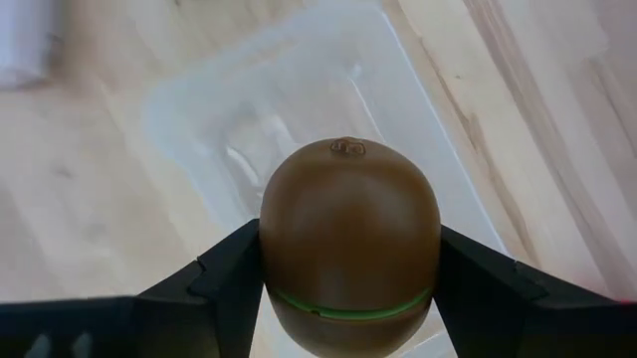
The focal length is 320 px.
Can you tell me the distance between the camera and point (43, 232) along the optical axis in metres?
0.236

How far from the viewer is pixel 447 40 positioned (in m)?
0.248

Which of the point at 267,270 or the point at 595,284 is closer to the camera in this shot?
the point at 267,270

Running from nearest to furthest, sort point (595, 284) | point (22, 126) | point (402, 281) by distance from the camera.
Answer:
point (402, 281)
point (22, 126)
point (595, 284)

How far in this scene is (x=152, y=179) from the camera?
0.784 feet

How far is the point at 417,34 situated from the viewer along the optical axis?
0.810 feet

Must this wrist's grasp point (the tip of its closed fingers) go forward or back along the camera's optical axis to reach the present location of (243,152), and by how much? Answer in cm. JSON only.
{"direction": "forward", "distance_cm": 13.3}

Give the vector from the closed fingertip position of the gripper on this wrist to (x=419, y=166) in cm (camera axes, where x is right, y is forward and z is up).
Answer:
(6.6, 13.9, 3.1)

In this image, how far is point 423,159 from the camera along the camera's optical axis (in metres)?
0.248

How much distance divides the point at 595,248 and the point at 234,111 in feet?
0.999

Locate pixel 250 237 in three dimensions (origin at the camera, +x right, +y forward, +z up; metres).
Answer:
(-0.020, 0.091, -0.015)

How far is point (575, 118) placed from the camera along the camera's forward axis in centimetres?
25.3

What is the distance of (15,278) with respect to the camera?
0.235 meters

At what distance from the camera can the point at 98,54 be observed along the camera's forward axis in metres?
0.235

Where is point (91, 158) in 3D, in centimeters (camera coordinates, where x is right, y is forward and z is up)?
(-17.1, 23.7, 1.8)

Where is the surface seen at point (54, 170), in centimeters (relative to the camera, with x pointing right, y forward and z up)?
(-19.7, 23.5, 0.9)

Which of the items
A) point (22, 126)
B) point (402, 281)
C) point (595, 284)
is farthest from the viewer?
point (595, 284)

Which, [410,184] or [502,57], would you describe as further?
[502,57]

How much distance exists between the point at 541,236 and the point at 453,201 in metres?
0.078

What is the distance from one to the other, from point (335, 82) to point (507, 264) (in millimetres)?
198

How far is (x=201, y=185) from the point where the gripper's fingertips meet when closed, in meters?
0.166

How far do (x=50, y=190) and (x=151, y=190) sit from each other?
7.4 cm

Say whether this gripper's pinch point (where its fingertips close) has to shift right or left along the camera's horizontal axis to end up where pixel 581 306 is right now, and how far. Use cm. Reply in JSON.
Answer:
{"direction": "right", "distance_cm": 3.0}

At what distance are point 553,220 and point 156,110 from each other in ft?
1.046

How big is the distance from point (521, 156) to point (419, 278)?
21.9cm

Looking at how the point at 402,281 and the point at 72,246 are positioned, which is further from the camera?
the point at 72,246

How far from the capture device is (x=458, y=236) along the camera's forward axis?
0.093 m
